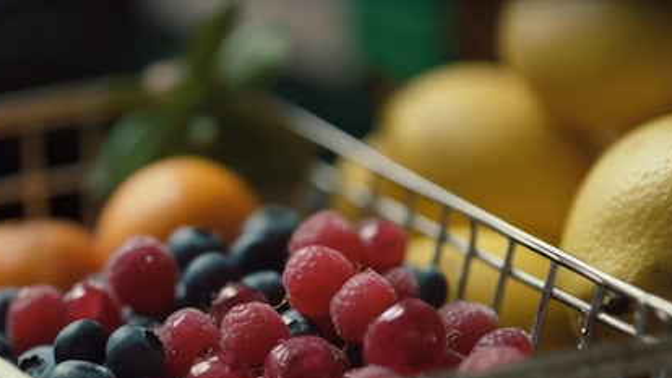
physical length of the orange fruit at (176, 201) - 4 centimetres
